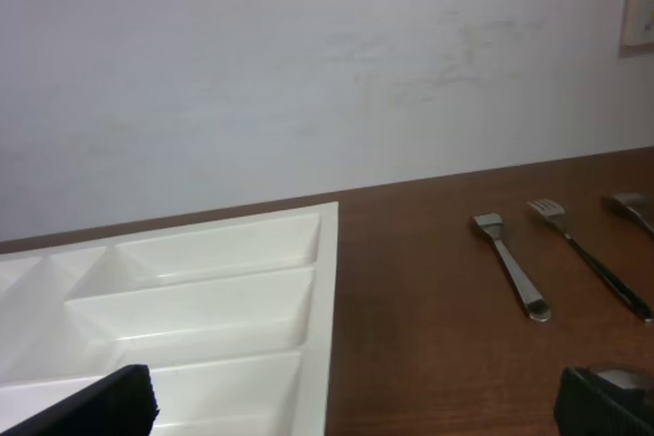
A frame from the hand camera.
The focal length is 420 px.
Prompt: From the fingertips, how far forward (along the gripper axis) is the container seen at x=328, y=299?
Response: About 6.7 inches, forward only.

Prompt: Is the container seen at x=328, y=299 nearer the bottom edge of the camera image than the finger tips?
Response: No.

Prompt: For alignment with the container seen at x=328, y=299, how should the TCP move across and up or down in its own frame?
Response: Move 0.6 inches to the left and 3.5 inches down.

